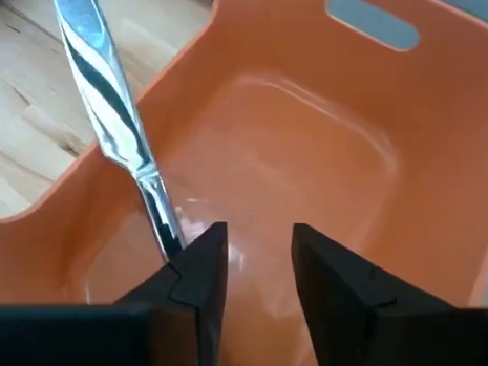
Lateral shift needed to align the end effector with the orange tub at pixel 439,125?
right by 9.0 cm
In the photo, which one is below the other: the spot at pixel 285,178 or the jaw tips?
the jaw tips
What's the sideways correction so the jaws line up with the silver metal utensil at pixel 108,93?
left by 5.5 cm
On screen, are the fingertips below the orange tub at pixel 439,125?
yes
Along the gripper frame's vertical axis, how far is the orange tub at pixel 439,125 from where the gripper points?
up by 2.2 cm
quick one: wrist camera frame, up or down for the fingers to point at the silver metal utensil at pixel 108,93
up
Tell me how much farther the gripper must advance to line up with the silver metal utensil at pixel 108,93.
3.1 cm
